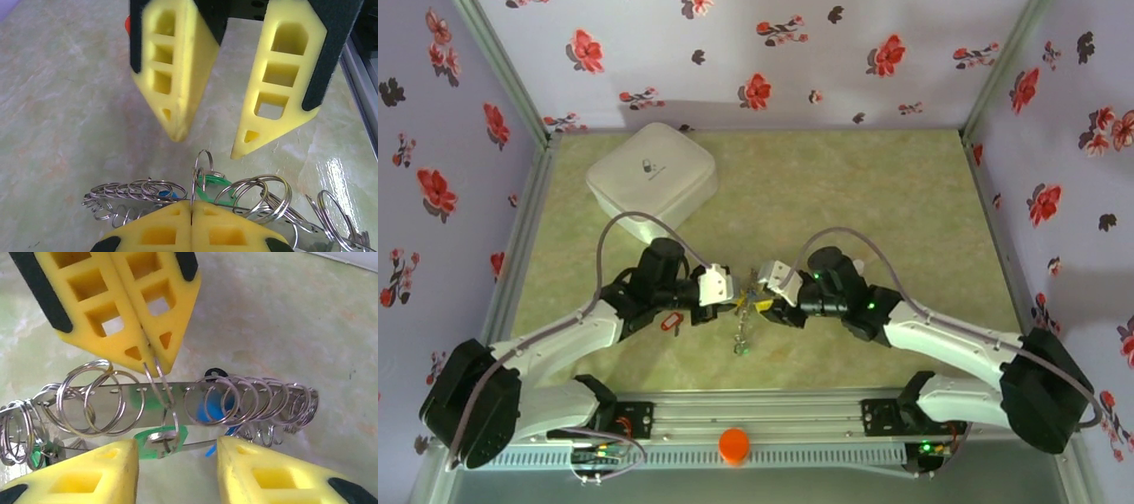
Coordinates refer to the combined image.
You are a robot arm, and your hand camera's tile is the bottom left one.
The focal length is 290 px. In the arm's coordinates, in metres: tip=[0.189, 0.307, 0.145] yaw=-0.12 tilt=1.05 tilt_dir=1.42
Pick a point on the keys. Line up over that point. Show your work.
Keys: at (119, 400)
Where the gripper would land: (165, 500)
Offset right in the picture ≈ -0.022 m
Offset up in the picture ≈ 0.022 m
Picture right, in the arm's axes = (cos(yaw), sin(yaw)) = (cos(-0.12), sin(-0.12)) = (0.993, -0.120)
Picture up, in the arm's axes = (-sin(yaw), cos(yaw)) = (0.120, 0.993)
Move = offset right × picture right + offset up × picture up = -0.022 × (0.993, -0.120) + 0.022 × (0.120, 0.993) = (-0.019, 0.024) m
Goal = tip + move = (0.189, 0.307) + (-0.019, 0.024) = (0.170, 0.331) m
Distance to move = √((-0.019)² + 0.024²) = 0.031 m
Lined up to begin with (within 0.02 m)? 0.031 ≥ 0.02, so no
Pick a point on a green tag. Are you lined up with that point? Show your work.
Green tag: at (152, 445)
Where the gripper would land: (165, 500)
Offset right in the picture ≈ -0.008 m
Offset up in the picture ≈ 0.008 m
Picture right, in the arm's axes = (cos(yaw), sin(yaw)) = (cos(-0.12), sin(-0.12)) = (0.993, -0.120)
Picture up, in the arm's axes = (-sin(yaw), cos(yaw)) = (0.120, 0.993)
Move = offset right × picture right + offset up × picture up = -0.008 × (0.993, -0.120) + 0.008 × (0.120, 0.993) = (-0.007, 0.009) m
Goal = tip + move = (0.189, 0.307) + (-0.007, 0.009) = (0.182, 0.316) m
Distance to move = √((-0.007)² + 0.009²) = 0.011 m
Lined up (within 0.02 m)? 0.011 < 0.02, so yes
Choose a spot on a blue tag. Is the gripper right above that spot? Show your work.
Blue tag: at (209, 404)
Where the gripper would land: (165, 500)
Offset right in the picture ≈ 0.015 m
Offset up in the picture ≈ 0.023 m
Picture right, in the arm's axes = (cos(yaw), sin(yaw)) = (cos(-0.12), sin(-0.12)) = (0.993, -0.120)
Picture up, in the arm's axes = (-sin(yaw), cos(yaw)) = (0.120, 0.993)
Move = offset right × picture right + offset up × picture up = 0.015 × (0.993, -0.120) + 0.023 × (0.120, 0.993) = (0.018, 0.021) m
Goal = tip + move = (0.189, 0.307) + (0.018, 0.021) = (0.207, 0.328) m
Distance to move = √(0.018² + 0.021²) = 0.028 m
Lined up (within 0.02 m)? 0.028 ≥ 0.02, so no
